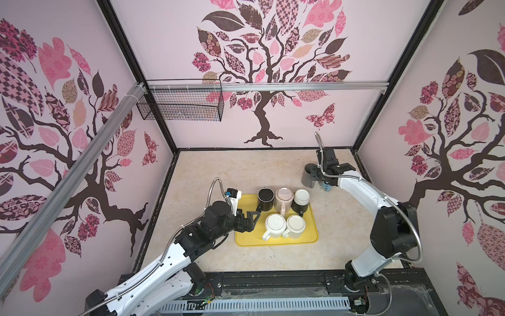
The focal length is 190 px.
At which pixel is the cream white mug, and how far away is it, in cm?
(296, 223), 83.9 cm
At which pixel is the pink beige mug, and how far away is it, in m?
(284, 198), 0.854 m
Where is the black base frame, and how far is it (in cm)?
(330, 285), 74.6 cm
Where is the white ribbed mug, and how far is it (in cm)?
(275, 225), 82.2 cm
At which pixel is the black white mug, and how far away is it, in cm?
(300, 205), 90.1 cm
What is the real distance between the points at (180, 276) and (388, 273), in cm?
81.5
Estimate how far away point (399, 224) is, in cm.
50.9
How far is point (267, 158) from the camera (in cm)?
119.7
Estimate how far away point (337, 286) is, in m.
0.74
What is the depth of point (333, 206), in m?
0.97
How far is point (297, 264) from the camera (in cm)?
80.6
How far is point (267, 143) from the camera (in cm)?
125.2
